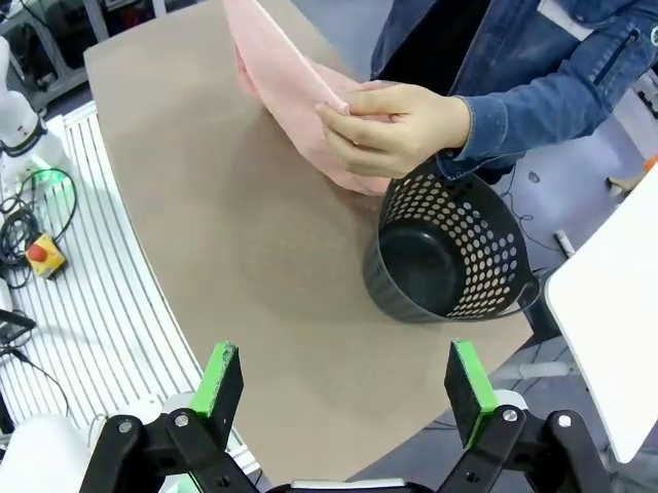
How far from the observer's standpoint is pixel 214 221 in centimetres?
67.0

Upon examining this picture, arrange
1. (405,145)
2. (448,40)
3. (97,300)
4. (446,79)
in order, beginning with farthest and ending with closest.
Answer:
1. (97,300)
2. (446,79)
3. (448,40)
4. (405,145)

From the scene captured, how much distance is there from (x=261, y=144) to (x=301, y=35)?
0.373m

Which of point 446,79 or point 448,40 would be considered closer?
point 448,40

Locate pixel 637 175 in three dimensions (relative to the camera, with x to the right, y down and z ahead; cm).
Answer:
(252.7, -63.9, 225.3)

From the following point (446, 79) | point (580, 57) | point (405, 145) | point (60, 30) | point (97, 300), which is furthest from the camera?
point (60, 30)

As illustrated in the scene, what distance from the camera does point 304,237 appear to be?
0.688m

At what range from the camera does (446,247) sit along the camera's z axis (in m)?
0.706

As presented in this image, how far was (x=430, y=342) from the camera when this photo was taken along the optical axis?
66.3 cm

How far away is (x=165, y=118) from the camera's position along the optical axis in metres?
0.723

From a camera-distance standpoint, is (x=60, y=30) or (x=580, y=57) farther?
(x=60, y=30)

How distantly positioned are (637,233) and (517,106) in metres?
0.855

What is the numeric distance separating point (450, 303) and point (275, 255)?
343mm

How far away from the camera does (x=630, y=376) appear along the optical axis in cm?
71.8

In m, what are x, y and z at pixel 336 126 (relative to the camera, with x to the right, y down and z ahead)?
(0.006, -0.129, 0.366)

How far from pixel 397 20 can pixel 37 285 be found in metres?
1.013

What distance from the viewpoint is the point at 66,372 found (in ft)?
2.139

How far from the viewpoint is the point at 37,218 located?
748mm

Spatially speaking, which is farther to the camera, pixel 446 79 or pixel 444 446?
pixel 444 446

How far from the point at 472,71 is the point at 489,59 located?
0.146 feet

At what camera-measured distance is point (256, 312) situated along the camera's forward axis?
633mm

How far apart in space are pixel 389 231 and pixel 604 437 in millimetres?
2004

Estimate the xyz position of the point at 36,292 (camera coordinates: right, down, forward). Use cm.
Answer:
(-70.9, 9.5, 69.4)
